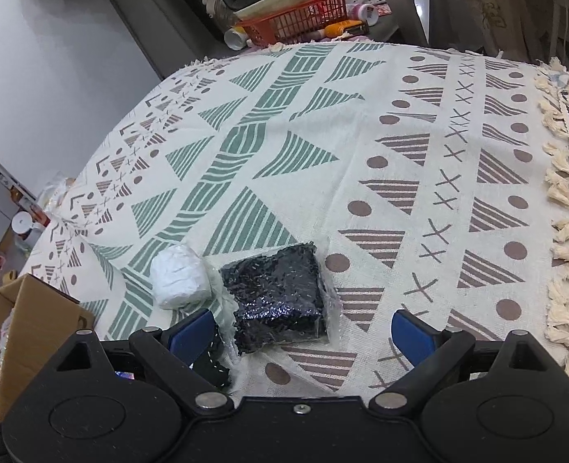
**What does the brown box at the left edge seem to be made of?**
Cardboard

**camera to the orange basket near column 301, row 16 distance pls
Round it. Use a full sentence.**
The distance from the camera to the orange basket near column 301, row 16 comes out to 43 centimeters.

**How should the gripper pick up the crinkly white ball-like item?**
Close the fingers gently around its sides so it isn't crushed.

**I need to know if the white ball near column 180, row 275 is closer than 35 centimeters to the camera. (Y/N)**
Y

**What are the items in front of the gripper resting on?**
A patterned cloth with fringed edging

